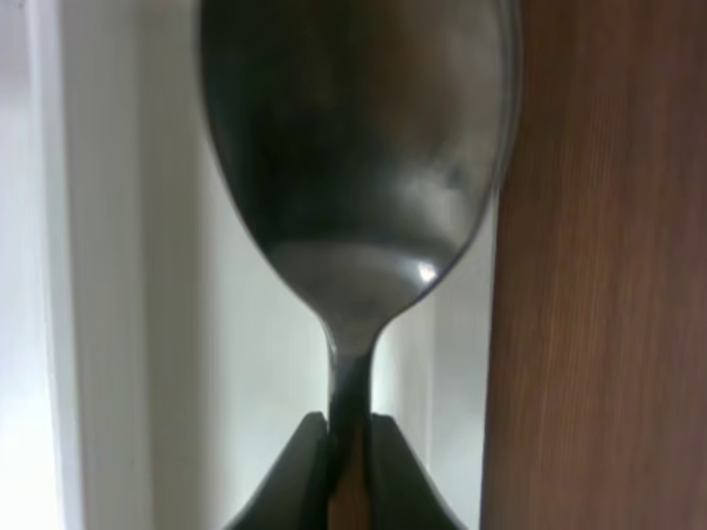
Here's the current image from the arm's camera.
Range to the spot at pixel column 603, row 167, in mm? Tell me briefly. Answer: The depth of the spot at pixel column 603, row 167 is 222 mm.
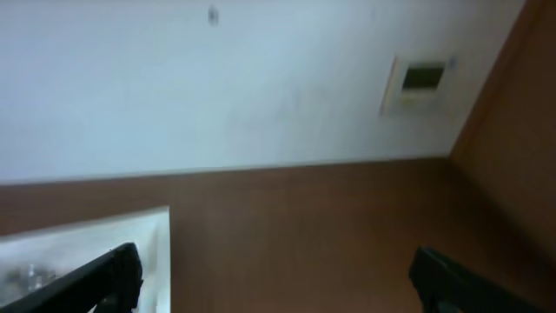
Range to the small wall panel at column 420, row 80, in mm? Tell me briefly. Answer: The depth of the small wall panel at column 420, row 80 is 601 mm.
